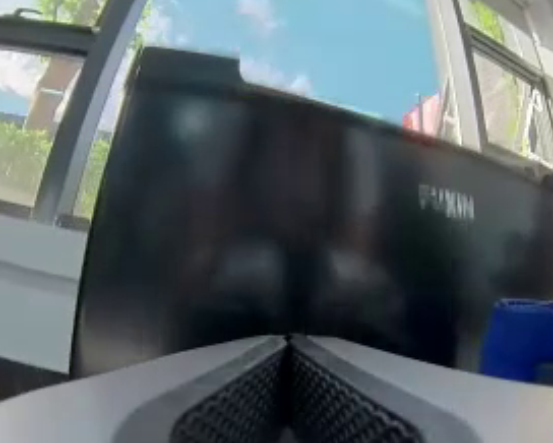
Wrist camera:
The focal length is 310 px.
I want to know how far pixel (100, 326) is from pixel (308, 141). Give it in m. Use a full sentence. Measured in 3D, the distance from pixel (100, 326) to pixel (308, 141) is 0.146 metres.
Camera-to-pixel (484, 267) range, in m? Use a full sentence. In camera coordinates, pixel (484, 267) has a depth of 0.198 metres.
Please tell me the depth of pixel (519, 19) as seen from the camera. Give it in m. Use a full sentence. In this image, the depth of pixel (519, 19) is roughly 1.688 metres.
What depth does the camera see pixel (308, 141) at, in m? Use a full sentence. Measured from the camera, pixel (308, 141) is 0.170 metres away.
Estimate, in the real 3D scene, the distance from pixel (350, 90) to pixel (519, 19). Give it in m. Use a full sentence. distance from pixel (350, 90) to pixel (519, 19) is roughly 1.829 metres
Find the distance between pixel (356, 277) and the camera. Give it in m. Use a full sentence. The camera is separated from pixel (356, 277) by 0.169 metres.
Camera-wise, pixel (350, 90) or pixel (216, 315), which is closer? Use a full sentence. For pixel (350, 90) versus pixel (216, 315), closer to the camera is pixel (216, 315).
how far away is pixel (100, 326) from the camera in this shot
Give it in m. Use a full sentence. The distance between the lens and pixel (100, 326) is 0.136 metres.
